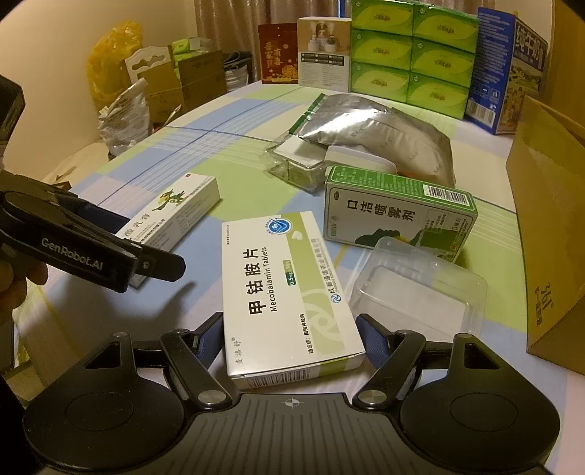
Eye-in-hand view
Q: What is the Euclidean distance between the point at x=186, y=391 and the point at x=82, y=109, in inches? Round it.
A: about 70 inches
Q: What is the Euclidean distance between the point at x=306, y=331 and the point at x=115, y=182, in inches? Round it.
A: about 13 inches
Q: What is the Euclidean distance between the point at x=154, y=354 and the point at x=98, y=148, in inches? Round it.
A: about 61 inches
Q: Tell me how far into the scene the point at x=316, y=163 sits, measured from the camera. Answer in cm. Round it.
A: about 25 centimeters
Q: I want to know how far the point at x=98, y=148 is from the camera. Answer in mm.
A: about 1122 millimeters
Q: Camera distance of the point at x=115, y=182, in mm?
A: about 309 millimeters
